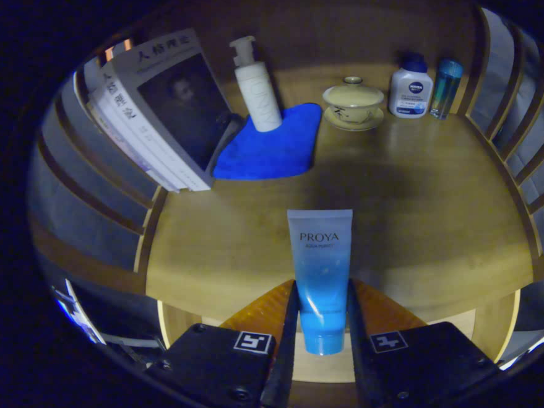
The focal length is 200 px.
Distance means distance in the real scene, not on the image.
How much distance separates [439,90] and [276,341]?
0.387m

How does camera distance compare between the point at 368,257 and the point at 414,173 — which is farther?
the point at 414,173

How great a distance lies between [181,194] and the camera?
0.960ft

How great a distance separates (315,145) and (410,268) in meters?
0.208

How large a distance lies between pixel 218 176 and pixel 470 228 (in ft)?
1.045

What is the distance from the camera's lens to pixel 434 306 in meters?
0.109

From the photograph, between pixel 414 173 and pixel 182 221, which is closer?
pixel 414 173

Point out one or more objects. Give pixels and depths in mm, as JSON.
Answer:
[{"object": "countertop", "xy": [419, 225], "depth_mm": 155}]

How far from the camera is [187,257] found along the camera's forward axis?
228mm

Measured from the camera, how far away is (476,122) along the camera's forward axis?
161 mm

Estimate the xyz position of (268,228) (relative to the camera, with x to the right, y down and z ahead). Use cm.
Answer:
(-0.4, 3.0, 21.1)

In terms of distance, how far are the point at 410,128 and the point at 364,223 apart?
0.191 m

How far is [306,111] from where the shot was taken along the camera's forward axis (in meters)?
0.275

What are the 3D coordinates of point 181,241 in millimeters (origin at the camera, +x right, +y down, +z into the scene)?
(-127, 55, 246)

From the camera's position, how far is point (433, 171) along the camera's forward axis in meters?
0.176

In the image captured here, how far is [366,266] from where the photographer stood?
0.157 metres

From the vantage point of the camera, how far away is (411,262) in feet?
0.462
